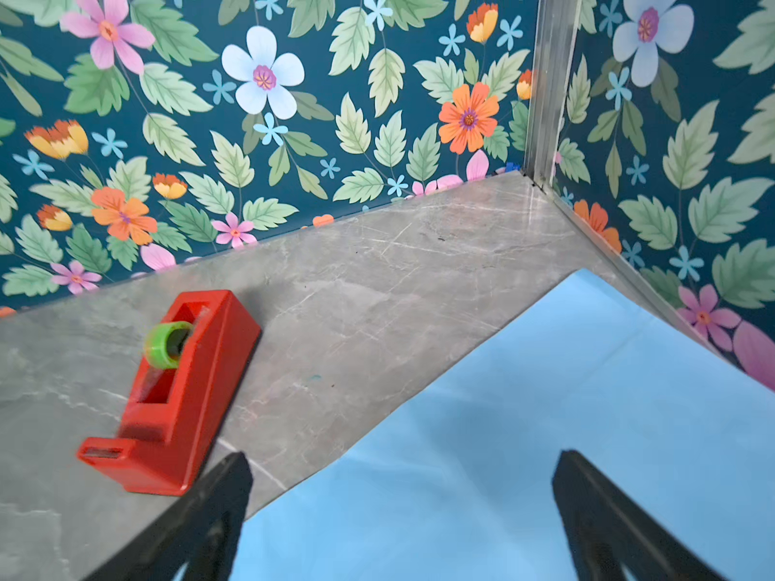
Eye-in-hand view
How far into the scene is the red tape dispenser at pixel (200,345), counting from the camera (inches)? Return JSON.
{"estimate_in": 10.8}
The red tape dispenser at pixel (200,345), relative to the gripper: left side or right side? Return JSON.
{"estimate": "left"}
